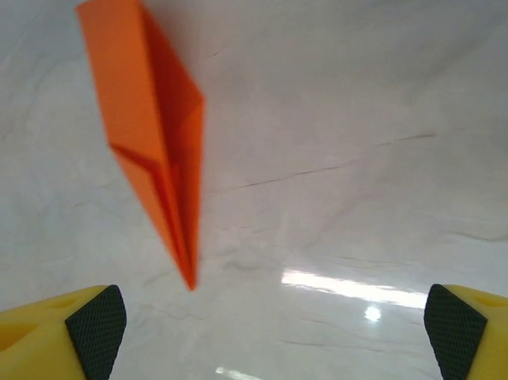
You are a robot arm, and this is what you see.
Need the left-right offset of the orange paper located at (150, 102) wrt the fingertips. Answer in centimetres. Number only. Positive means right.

-7

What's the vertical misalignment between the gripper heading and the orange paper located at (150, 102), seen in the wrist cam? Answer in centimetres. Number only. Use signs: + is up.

3

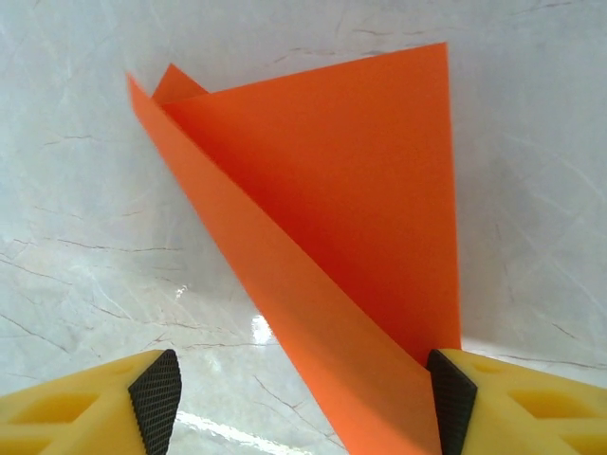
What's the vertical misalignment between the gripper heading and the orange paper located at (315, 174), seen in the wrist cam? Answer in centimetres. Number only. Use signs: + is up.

4

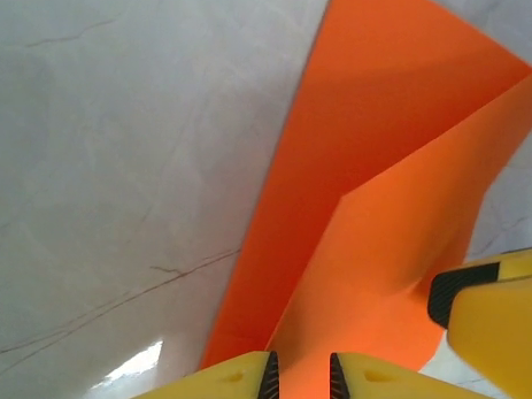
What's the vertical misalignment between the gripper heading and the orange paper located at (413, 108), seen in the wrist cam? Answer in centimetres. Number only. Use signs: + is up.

4

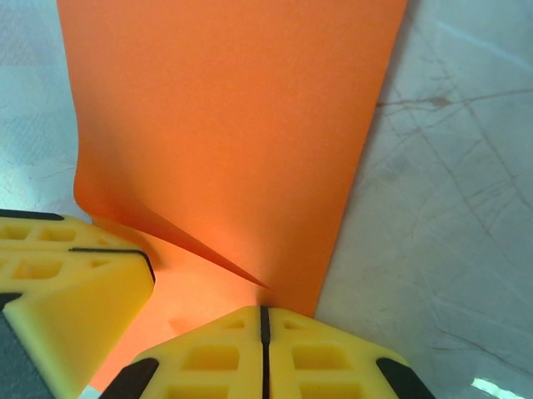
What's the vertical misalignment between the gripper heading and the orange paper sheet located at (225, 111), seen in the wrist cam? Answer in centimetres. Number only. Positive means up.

6

